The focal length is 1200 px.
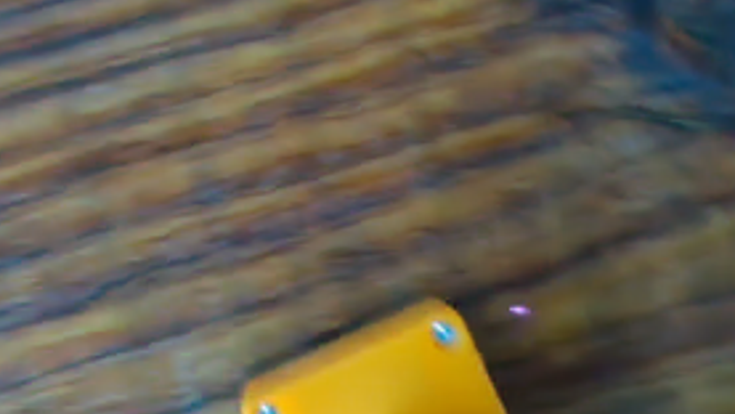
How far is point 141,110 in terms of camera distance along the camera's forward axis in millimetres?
408

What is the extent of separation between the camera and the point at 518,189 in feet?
1.383

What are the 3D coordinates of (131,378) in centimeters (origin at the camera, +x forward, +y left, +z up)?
(41.1, 8.1, -5.9)

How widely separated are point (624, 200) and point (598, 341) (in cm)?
5.0

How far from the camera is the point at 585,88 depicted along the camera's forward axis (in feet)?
1.386

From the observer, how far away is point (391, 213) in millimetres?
417

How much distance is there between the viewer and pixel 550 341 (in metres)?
0.424

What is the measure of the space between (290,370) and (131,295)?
0.072 m

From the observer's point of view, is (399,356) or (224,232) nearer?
(399,356)

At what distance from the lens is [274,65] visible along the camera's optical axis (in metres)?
0.412

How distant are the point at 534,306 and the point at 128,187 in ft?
0.482

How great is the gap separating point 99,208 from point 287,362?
0.276 ft

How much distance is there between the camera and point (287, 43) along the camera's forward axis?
41.2cm

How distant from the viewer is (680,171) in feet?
1.400

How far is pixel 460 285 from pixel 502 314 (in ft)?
0.059

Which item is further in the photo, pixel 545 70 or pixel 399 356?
pixel 545 70

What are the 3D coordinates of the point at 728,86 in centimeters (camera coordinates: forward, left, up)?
(42.7, -12.5, 4.2)

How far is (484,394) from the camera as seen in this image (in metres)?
0.358

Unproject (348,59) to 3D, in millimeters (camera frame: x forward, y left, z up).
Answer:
(414, 6, 51)

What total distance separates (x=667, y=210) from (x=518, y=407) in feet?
0.281

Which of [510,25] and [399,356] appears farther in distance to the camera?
[510,25]
